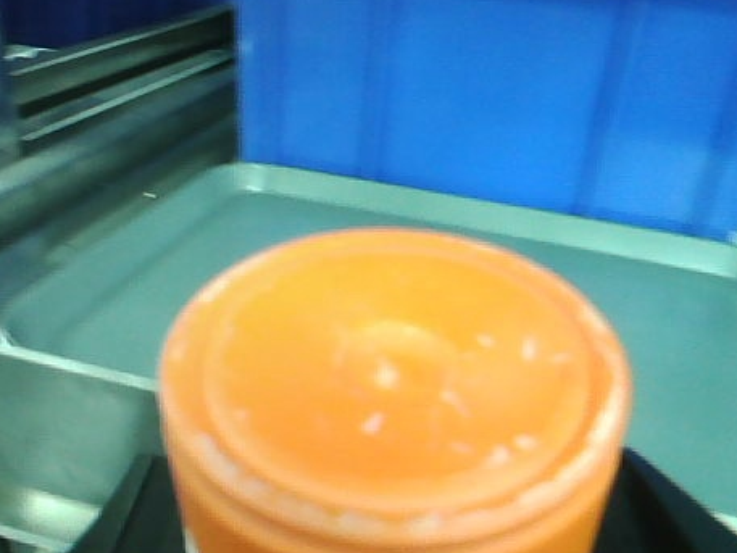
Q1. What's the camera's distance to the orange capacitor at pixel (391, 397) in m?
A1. 0.076

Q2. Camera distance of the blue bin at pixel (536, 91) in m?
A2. 0.446

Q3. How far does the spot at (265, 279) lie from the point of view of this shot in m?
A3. 0.089

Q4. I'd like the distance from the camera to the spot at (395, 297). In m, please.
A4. 0.087

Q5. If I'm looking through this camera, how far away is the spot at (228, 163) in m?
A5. 0.518

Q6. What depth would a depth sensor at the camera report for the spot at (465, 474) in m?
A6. 0.070

